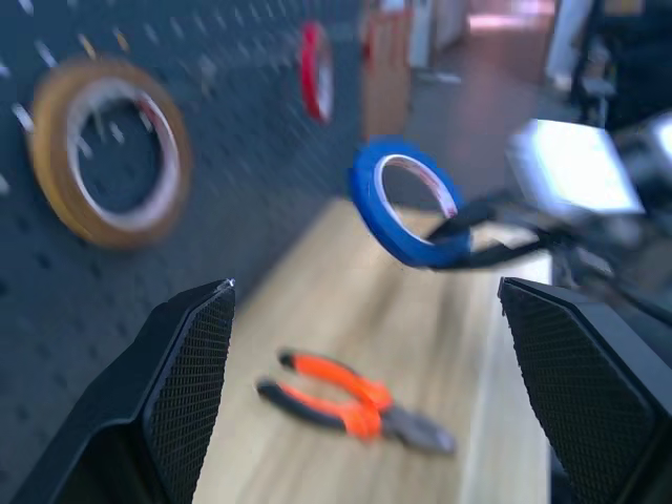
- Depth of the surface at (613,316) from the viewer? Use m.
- ~0.075 m.
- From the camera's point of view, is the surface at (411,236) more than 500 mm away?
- No.
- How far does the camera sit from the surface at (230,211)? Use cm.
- ~36.7 cm.
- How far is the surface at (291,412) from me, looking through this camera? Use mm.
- ~317 mm.
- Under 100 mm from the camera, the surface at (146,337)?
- Yes.
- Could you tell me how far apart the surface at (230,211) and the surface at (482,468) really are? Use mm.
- ~281 mm.
